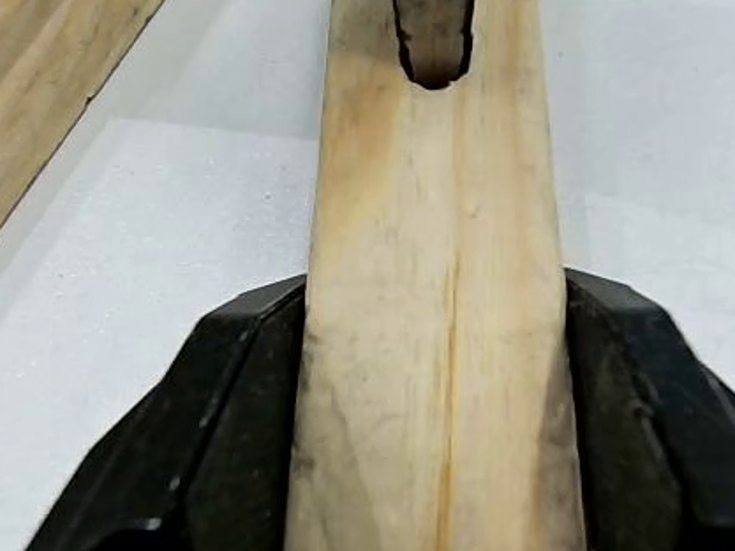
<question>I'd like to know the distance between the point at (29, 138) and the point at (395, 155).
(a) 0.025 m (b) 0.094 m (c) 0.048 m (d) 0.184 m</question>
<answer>(b) 0.094 m</answer>
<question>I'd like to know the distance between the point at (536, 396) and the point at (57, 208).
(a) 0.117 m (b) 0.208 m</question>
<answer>(a) 0.117 m</answer>
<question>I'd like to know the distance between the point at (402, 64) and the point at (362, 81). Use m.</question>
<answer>0.008 m</answer>
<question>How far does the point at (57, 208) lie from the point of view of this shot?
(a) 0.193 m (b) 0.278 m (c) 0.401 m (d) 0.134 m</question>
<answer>(d) 0.134 m</answer>
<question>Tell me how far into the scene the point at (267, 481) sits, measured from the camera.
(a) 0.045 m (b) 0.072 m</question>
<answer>(b) 0.072 m</answer>
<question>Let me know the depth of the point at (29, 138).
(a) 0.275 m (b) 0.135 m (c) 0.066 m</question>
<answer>(b) 0.135 m</answer>
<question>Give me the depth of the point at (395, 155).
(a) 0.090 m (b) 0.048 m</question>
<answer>(a) 0.090 m</answer>
